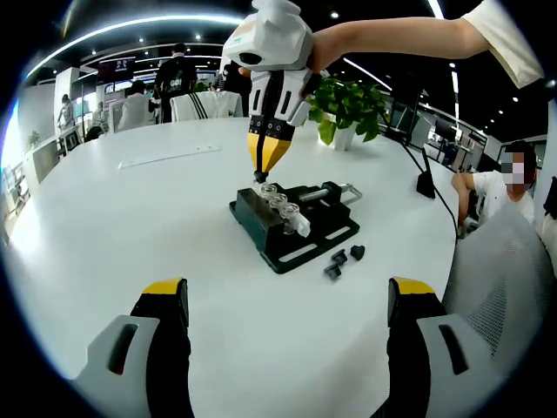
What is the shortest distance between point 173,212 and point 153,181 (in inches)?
5.04

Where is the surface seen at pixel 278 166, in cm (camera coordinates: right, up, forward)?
(-1.5, 8.8, 42.1)

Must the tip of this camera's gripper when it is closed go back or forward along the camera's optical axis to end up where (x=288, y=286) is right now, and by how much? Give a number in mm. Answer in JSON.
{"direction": "forward", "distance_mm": 50}

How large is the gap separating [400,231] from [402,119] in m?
1.485

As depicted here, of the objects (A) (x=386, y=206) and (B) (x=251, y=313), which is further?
(A) (x=386, y=206)

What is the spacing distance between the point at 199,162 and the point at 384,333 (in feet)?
1.481

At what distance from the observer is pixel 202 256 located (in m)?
0.177

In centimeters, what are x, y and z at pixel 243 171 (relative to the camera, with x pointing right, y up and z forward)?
(-8.9, 7.1, 37.6)

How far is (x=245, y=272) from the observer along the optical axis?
173mm

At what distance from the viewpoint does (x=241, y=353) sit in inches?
4.02

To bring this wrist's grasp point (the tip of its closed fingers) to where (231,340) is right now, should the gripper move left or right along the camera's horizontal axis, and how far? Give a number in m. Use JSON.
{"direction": "left", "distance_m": 0.046}

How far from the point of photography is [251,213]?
0.643 ft

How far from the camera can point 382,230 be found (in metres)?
0.269

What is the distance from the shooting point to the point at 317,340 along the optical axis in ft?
0.393

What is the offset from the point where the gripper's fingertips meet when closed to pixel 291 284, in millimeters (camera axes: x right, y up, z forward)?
(3, -20, 53)

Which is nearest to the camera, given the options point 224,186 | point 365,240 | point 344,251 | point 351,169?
point 344,251

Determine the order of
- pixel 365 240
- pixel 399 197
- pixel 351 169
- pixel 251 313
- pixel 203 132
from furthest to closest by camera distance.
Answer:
pixel 203 132, pixel 351 169, pixel 399 197, pixel 365 240, pixel 251 313

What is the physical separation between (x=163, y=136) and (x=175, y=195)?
488 millimetres

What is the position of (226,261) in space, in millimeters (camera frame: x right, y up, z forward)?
(-61, -59, 179)

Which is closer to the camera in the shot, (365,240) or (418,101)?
(365,240)

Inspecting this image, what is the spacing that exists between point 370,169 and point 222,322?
0.548m

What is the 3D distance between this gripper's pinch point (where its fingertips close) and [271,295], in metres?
0.049

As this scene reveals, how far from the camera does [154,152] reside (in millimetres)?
409

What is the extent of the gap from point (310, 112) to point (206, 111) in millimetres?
604

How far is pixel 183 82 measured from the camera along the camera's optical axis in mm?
1365

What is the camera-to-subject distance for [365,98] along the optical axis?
48.6cm

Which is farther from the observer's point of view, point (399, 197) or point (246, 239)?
point (399, 197)
